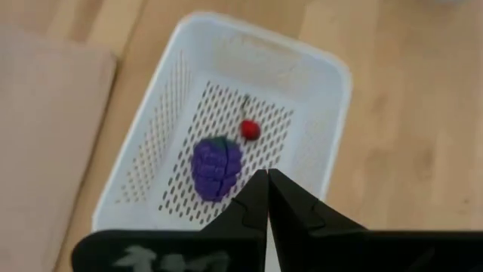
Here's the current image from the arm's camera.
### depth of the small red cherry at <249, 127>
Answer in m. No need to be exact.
0.26 meters

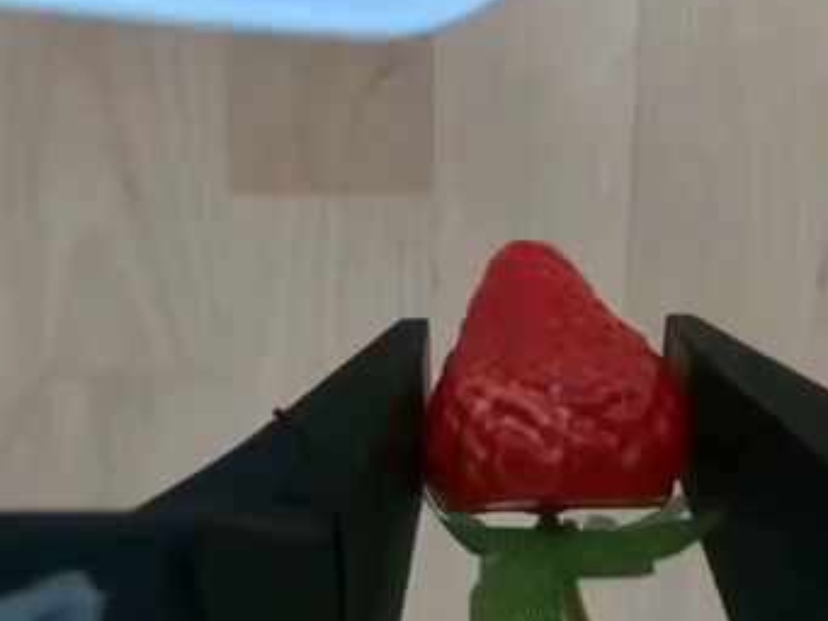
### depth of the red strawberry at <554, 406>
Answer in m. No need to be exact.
0.09 meters

